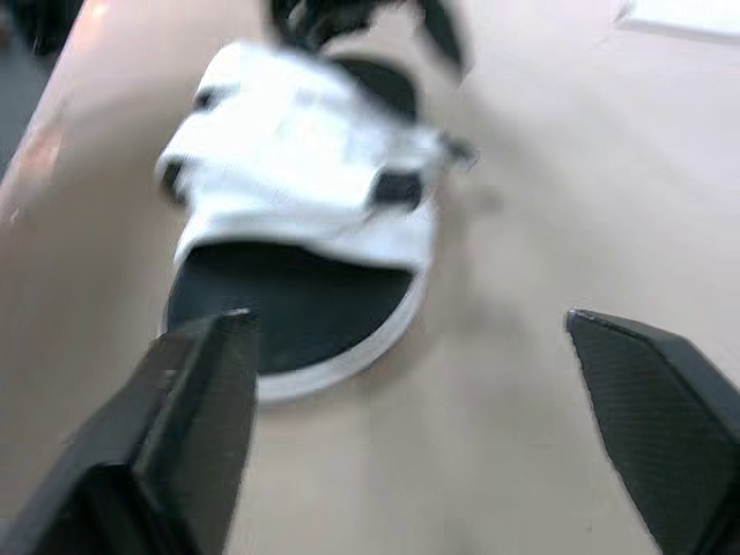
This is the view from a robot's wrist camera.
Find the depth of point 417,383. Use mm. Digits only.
180
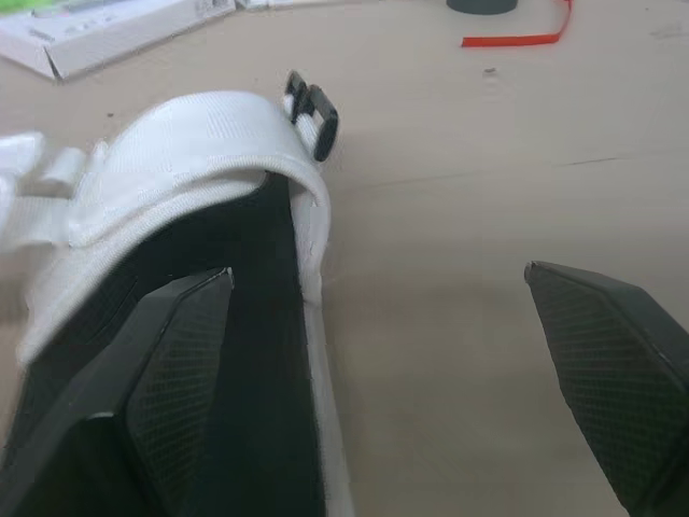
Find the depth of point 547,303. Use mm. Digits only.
94
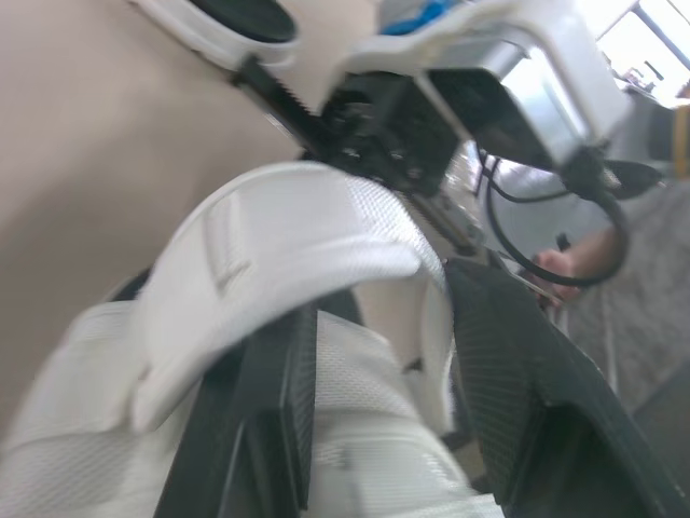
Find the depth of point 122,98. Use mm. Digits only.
211
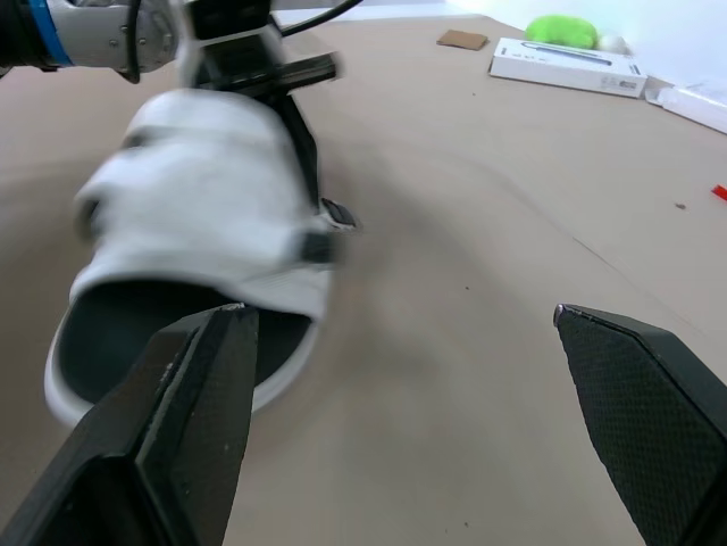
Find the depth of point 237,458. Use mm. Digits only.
80
